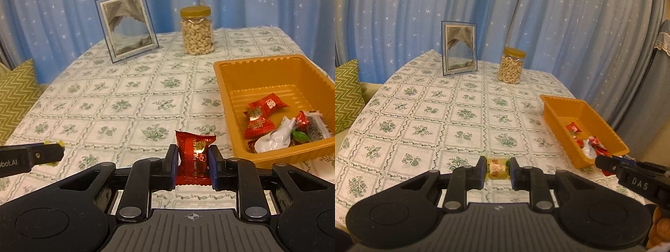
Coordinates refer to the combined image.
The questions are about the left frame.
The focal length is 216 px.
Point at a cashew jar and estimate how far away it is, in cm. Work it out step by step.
Location: (196, 30)
Opposite edges: (181, 32), (212, 29)
Span in the image = √((212 - 181)² + (32 - 29)²) = 31 px
Real span ≈ 9.3 cm
Depth = focal length · real span / span in the image = 216 · 9.3 / 31 = 64.8 cm
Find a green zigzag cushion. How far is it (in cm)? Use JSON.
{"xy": [10, 95], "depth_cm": 80.7}
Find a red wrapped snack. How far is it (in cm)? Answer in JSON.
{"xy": [195, 155], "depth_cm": 13.3}
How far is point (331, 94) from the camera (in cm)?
32.7
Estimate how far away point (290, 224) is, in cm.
4.8
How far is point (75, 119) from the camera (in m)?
0.441
